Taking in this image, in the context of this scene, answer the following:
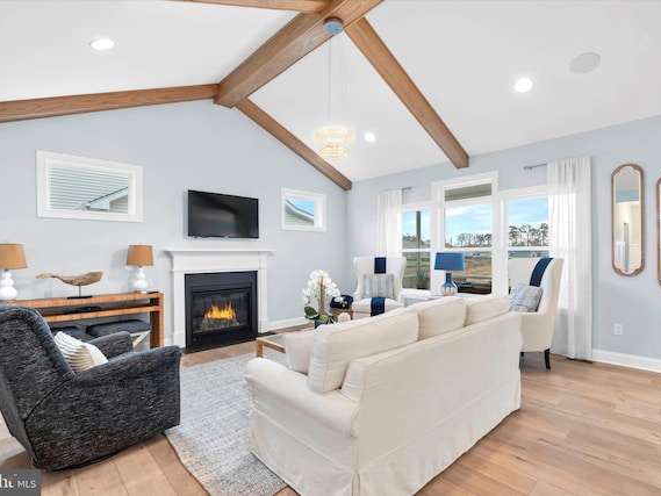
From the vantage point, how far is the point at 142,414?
229cm

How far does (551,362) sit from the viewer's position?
4081 millimetres

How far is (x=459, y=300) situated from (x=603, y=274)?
281 cm

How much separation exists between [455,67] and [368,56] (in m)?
0.93

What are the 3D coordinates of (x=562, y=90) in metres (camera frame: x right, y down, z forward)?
(2.41, -1.64, 3.75)

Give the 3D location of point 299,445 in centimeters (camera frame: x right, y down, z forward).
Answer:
(-16, 99, 182)

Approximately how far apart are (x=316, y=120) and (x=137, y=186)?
2554mm

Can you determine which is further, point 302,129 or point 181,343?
point 302,129

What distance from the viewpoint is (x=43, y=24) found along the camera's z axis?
8.29ft

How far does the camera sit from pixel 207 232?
4.99 m

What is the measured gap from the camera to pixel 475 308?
8.14ft

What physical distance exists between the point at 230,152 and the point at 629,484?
17.2 ft

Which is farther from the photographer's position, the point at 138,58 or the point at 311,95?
the point at 311,95

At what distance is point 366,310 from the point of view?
17.2 feet

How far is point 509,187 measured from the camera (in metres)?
4.84

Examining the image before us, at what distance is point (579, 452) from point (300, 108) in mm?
4740

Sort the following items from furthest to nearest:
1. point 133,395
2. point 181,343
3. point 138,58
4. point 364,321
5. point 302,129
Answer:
point 302,129, point 181,343, point 138,58, point 133,395, point 364,321

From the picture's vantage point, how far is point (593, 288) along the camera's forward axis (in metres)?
4.15

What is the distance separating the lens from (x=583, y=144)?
4208 millimetres

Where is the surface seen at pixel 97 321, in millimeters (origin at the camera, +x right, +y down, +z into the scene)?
(-2608, 817, 4068)

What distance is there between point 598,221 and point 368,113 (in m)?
3.05

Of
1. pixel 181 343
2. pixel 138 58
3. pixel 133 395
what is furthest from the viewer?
pixel 181 343

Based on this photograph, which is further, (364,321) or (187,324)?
(187,324)
